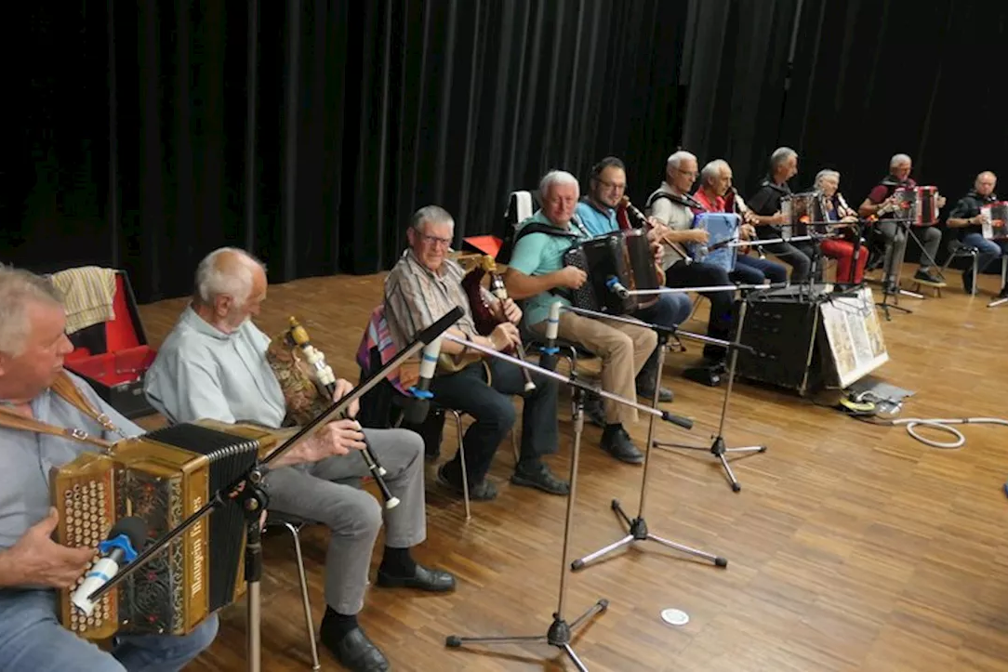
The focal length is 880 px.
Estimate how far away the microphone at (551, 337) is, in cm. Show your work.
Opposite edges: (558, 302), (546, 369)
True size parallel to the image plane ≈ 26.8 cm
Size in the image = √((558 - 546)² + (369 - 302)²) = 68 px
Distance = focal length · true size / size in the image = 880 · 26.8 / 68 = 346.8 cm
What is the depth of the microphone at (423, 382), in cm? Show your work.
Opposite edges: (438, 336), (418, 424)
True size parallel to the image plane ≈ 19.2 cm
Size in the image = √((438 - 418)² + (424 - 336)²) = 90 px
Distance = focal length · true size / size in the image = 880 · 19.2 / 90 = 187.7 cm
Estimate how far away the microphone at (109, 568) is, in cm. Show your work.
Opposite edges: (144, 520), (73, 605)
True size parallel to the image plane ≈ 20.2 cm
Size in the image = √((144 - 73)² + (605 - 520)²) = 111 px
Distance = focal length · true size / size in the image = 880 · 20.2 / 111 = 160.1 cm
